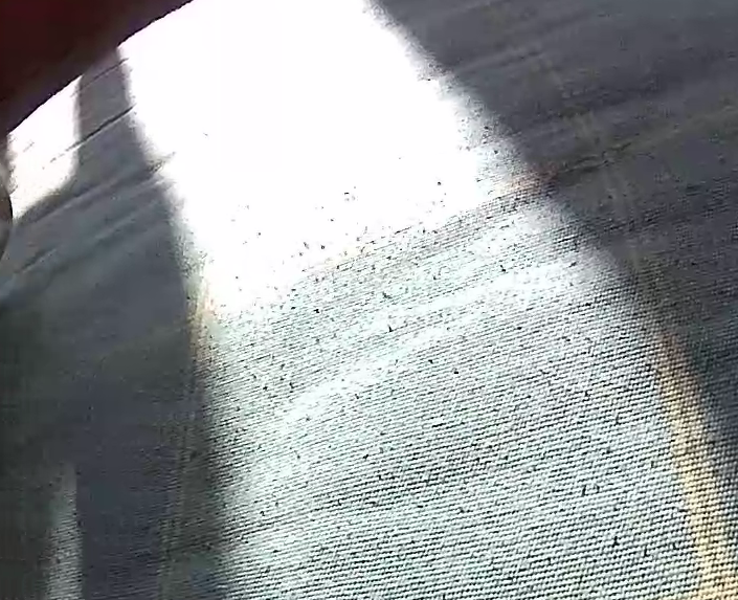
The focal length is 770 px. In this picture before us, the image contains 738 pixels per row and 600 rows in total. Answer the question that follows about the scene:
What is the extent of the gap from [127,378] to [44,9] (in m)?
0.576

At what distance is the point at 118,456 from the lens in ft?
0.881

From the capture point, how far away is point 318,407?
23.7 cm

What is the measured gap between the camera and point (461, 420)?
20.8 centimetres

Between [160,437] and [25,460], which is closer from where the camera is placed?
[160,437]

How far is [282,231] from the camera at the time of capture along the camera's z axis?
306 millimetres

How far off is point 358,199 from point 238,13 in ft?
0.938

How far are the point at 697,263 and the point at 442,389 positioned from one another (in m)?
0.083

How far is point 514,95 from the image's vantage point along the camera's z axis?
294 millimetres

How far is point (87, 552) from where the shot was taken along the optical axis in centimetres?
24.4

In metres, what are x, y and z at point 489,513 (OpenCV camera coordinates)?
(0.031, 0.051, 0.186)

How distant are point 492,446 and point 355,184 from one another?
137 mm

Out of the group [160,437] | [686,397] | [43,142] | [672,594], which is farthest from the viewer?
[43,142]

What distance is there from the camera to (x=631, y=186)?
23.6cm

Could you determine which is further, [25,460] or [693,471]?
[25,460]

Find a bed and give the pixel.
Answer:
[593,351]

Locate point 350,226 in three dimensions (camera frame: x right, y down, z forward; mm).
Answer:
(-6, -27, 288)

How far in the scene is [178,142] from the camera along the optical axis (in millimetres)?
424
